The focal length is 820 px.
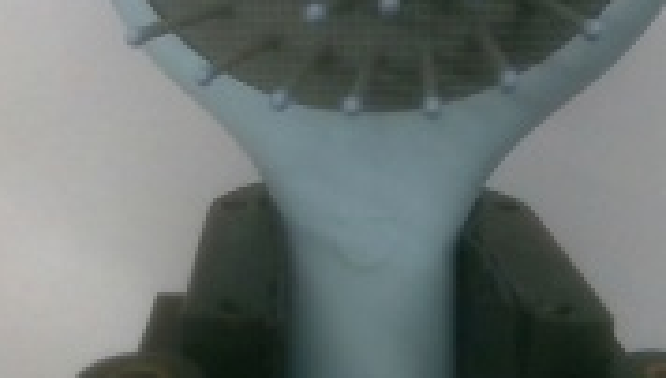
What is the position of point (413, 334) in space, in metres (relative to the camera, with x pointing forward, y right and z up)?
(0.089, 0.009, -0.016)

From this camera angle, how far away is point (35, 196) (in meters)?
0.184

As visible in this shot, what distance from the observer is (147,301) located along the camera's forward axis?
7.00 inches

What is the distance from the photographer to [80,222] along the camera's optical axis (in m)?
0.182

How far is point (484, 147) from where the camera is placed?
0.088 metres

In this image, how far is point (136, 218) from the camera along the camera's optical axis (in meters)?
0.182

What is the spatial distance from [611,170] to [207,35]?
0.117m

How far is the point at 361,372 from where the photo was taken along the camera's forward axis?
0.088 meters

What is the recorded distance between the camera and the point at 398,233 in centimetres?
8.9

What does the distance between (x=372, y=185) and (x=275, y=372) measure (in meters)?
0.024

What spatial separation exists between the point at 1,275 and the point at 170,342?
119mm

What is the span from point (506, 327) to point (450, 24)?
3.1 cm

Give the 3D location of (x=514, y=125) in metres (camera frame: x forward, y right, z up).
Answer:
(0.087, 0.019, 0.007)

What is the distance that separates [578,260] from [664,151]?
0.030m

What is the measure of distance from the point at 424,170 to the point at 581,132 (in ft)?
0.333

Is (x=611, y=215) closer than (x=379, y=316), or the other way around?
(x=379, y=316)

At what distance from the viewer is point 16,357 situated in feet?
0.578

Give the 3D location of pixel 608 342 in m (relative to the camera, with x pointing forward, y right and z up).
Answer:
(0.073, 0.024, -0.014)

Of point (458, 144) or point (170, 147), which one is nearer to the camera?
point (458, 144)

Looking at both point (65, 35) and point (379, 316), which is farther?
point (65, 35)

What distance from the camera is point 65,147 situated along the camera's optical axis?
18.6 cm
